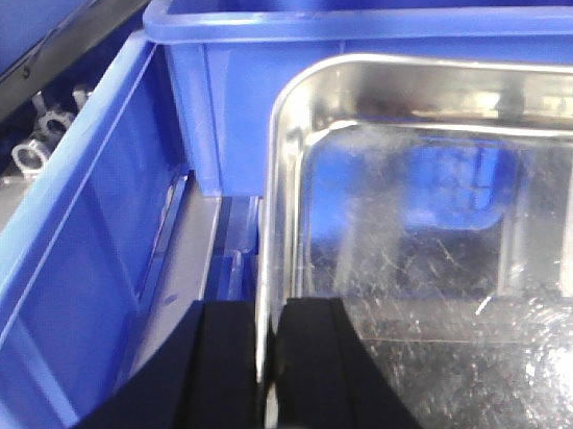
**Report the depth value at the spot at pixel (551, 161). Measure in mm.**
278 mm

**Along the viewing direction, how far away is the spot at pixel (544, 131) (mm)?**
280 mm

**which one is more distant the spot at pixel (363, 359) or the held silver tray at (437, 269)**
the held silver tray at (437, 269)

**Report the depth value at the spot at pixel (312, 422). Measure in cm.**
7.7 cm

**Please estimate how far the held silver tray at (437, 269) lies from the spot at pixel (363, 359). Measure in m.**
0.167 m

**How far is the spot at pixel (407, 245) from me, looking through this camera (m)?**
0.254 m

